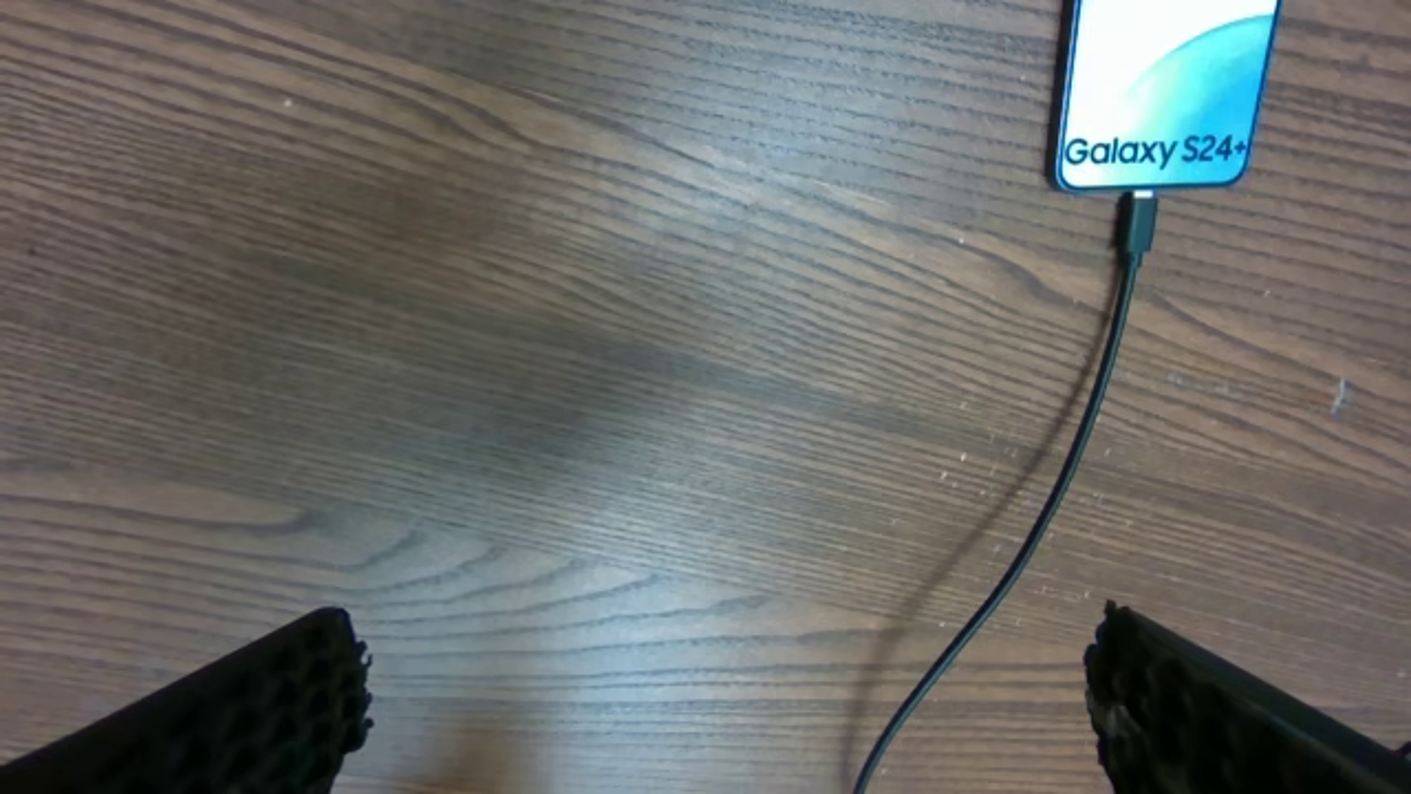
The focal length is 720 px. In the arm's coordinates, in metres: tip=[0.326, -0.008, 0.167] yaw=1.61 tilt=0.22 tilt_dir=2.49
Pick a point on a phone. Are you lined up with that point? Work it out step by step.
Phone: pixel (1162, 56)
Where the gripper would land: (638, 354)
Gap right in the image: about 0.181 m
Gap up in the image: about 0.105 m
Image right, in the arm's axes = (cos(yaw), sin(yaw)) = (cos(1.61), sin(1.61)) = (-0.039, 0.999)
Image up, in the arm's axes = (-sin(yaw), cos(yaw)) = (-0.999, -0.039)
Move = gap right * image right + gap up * image up = 0.181 * (-0.039, 0.999) + 0.105 * (-0.999, -0.039) = (-0.112, 0.177) m
Goal = tip + move = (0.326, -0.008) + (-0.112, 0.177) = (0.214, 0.169) m
Distance to move = sqrt((-0.112)^2 + 0.177^2) = 0.209 m
Lined up (within 0.02 m)? 0.209 >= 0.02, so no
